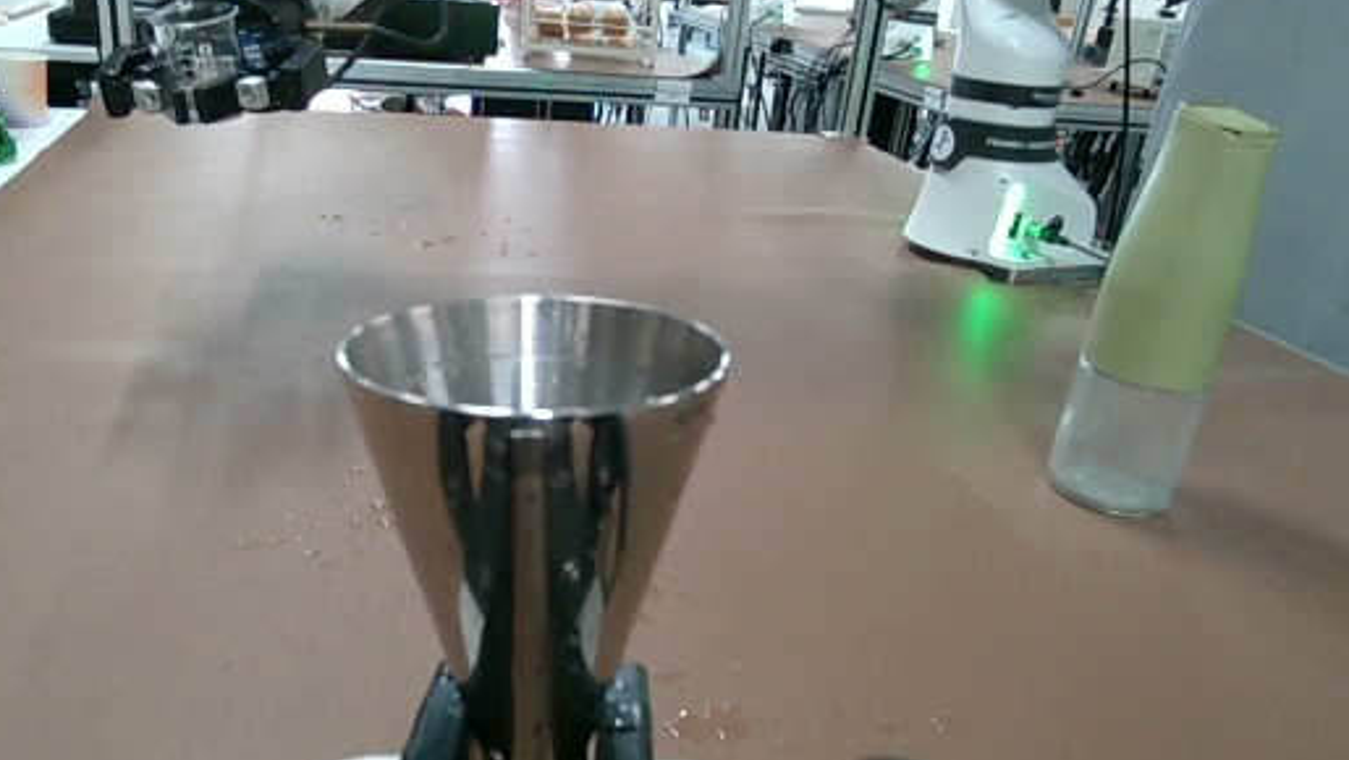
Along the viewing direction, how far away is the bottle at column 1174, row 281?
21.7 inches

How distant is the bottle at column 1174, row 281 from the jigger at column 533, row 425?
21.7 inches

What is the longest measurement of the bottle at column 1174, row 281?
9.3 inches

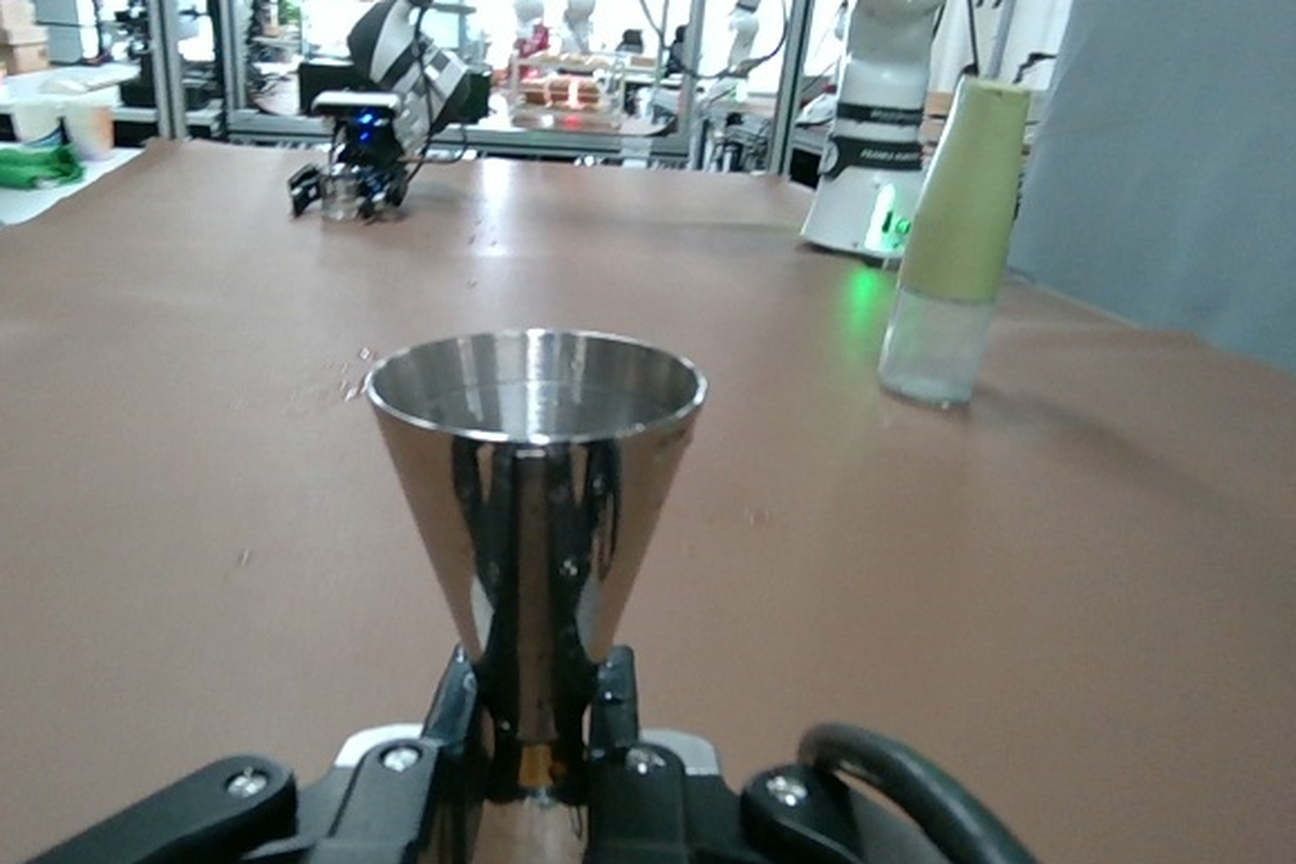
Along the viewing direction, how far away is the bottle at column 954, row 263?
24.3 inches

